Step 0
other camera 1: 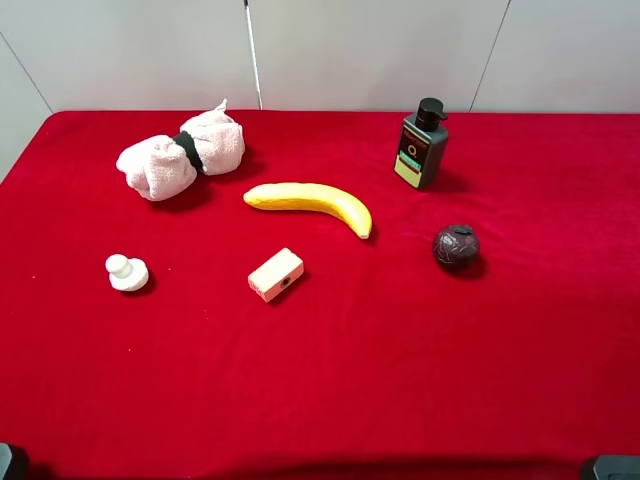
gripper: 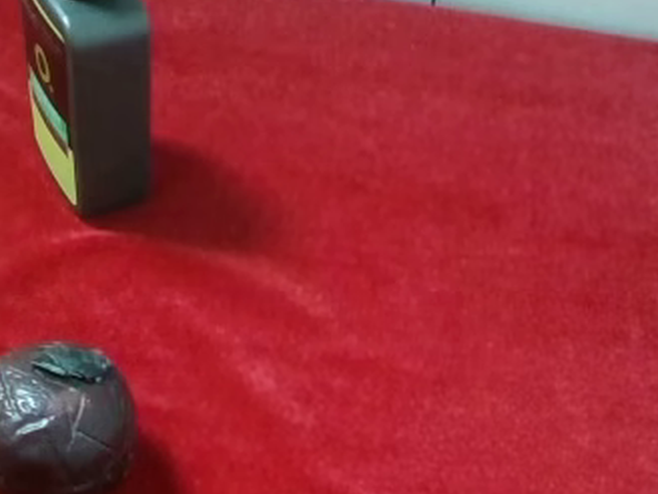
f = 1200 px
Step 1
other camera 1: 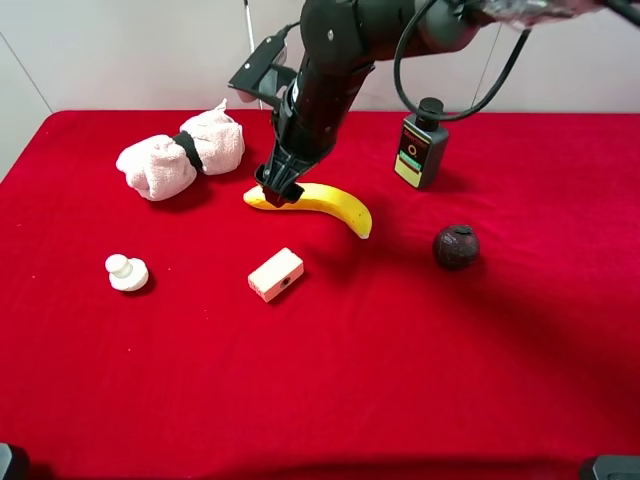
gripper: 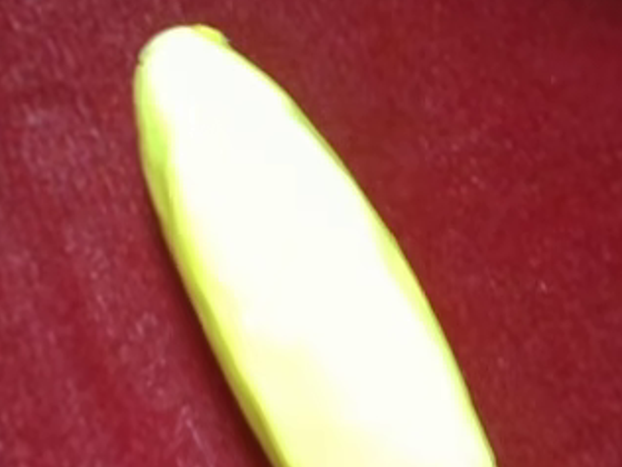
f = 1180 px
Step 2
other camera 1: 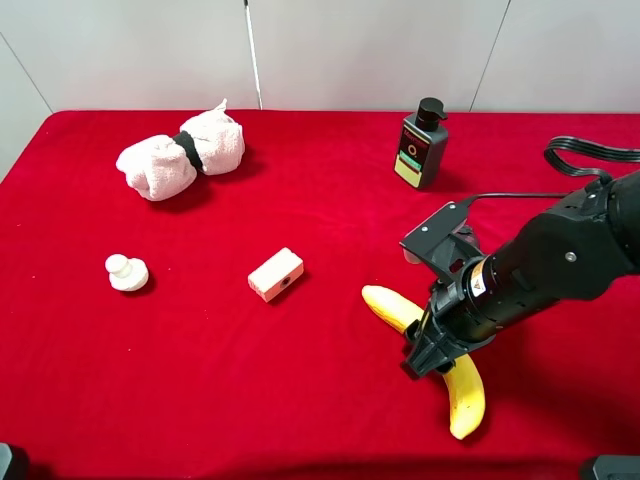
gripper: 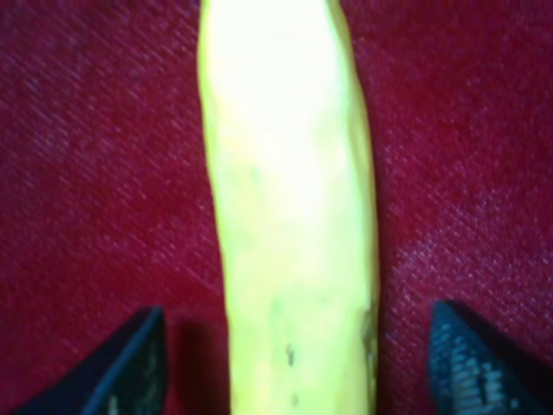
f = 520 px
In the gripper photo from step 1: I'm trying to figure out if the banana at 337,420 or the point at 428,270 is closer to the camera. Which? The banana at 337,420.
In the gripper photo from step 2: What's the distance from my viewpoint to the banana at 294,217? 9.8 cm.
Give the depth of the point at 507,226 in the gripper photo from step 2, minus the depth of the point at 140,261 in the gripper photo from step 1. -7.4 cm.
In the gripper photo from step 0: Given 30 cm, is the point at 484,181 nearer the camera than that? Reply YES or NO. NO.
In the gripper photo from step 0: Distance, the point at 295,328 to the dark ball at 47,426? 13.4 cm.
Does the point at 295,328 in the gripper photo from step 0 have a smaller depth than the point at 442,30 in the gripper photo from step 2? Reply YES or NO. NO.
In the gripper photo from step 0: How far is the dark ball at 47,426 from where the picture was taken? 38.3 cm.
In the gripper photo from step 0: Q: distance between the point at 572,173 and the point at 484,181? 4.3 cm.
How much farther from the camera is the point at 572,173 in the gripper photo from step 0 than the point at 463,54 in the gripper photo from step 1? 36.2 cm.
